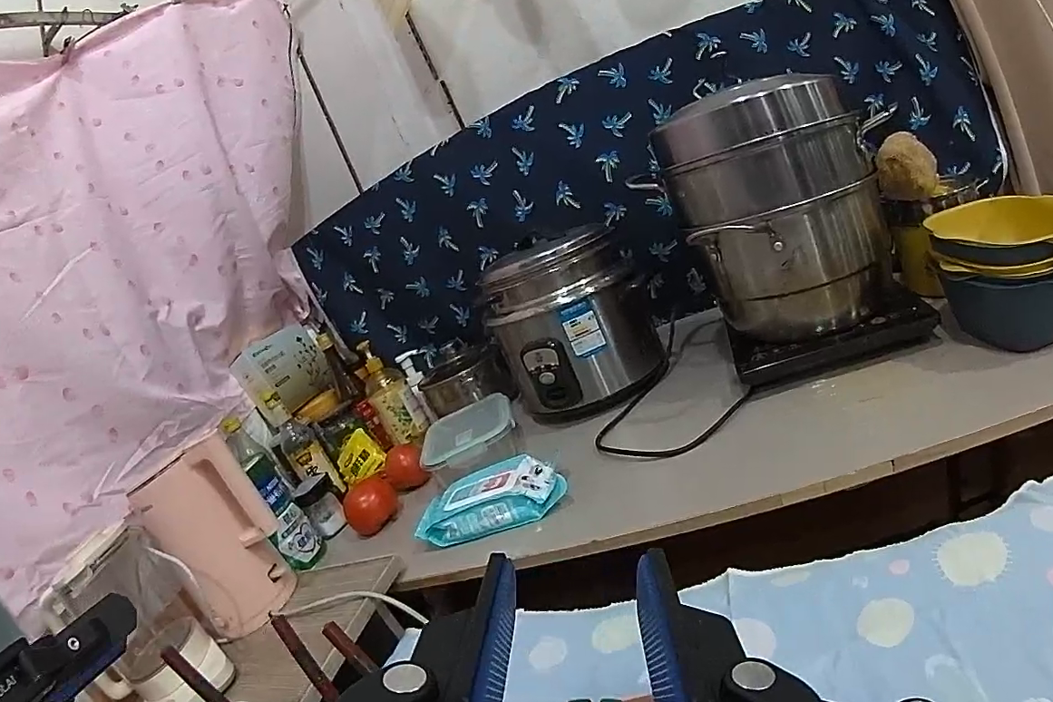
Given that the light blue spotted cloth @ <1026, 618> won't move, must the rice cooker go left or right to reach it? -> right
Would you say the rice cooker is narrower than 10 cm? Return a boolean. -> false
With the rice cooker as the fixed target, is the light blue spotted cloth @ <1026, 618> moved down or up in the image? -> up
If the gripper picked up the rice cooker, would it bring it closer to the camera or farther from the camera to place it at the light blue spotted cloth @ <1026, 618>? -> closer
